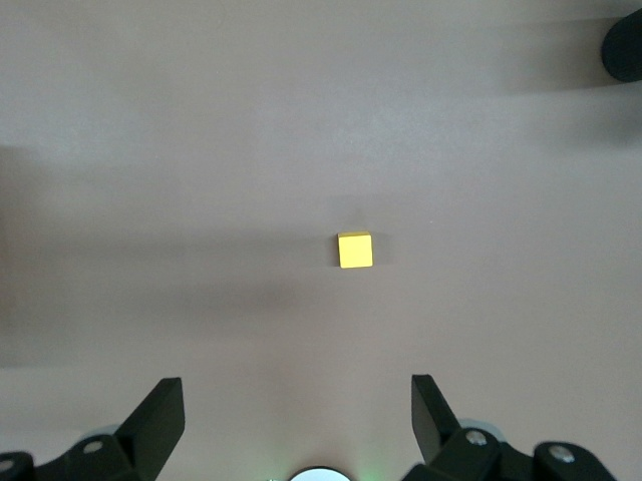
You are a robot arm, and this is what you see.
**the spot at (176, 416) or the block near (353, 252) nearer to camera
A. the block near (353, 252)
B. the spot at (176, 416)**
B. the spot at (176, 416)

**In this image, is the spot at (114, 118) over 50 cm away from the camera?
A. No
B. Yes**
B. Yes

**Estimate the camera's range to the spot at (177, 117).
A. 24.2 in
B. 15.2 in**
A. 24.2 in

